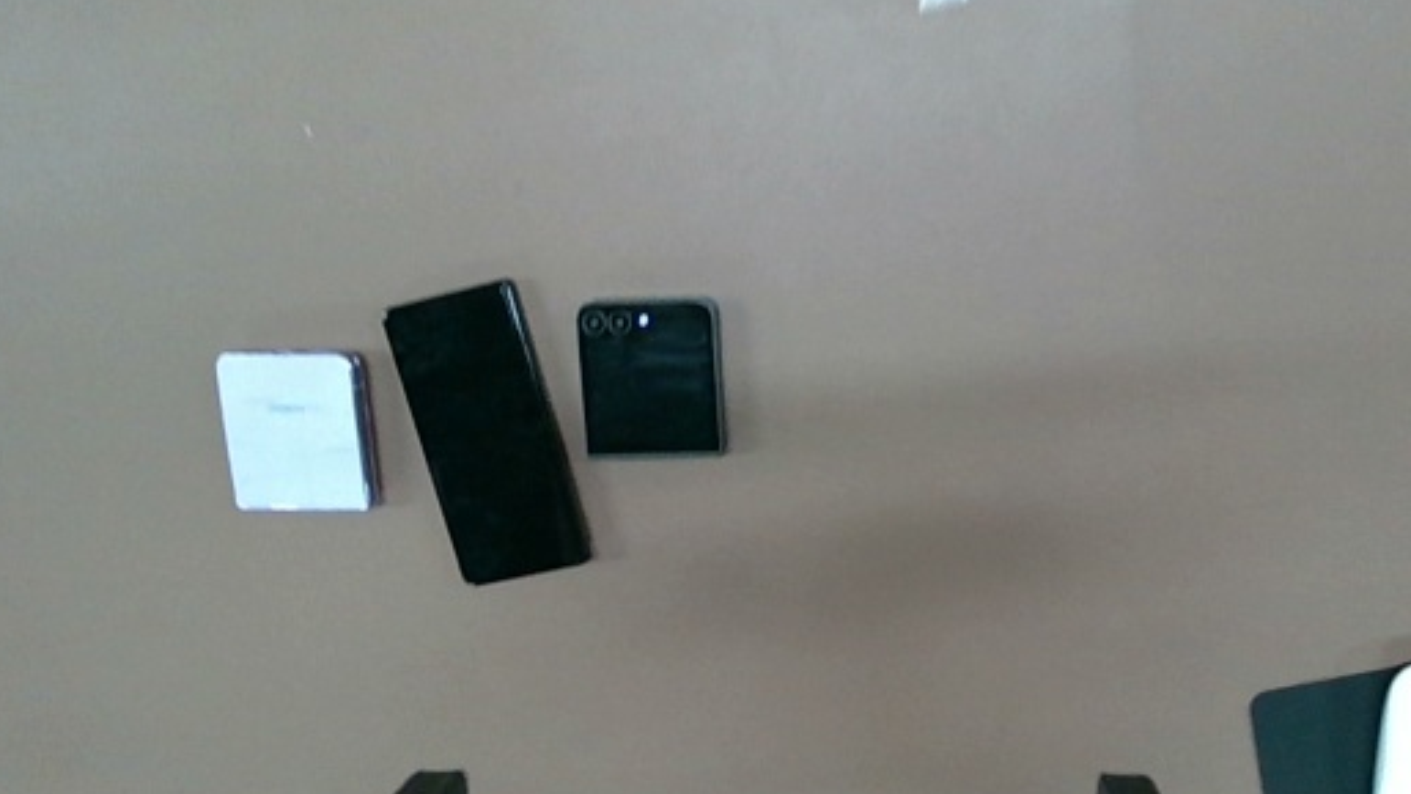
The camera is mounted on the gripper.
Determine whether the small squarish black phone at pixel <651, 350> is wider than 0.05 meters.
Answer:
Yes.
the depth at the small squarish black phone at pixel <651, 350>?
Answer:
0.556 meters.
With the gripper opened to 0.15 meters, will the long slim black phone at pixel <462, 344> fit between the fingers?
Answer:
Yes.
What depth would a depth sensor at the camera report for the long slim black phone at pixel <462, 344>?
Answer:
0.554 meters.
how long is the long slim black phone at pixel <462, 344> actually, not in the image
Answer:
0.157 meters.
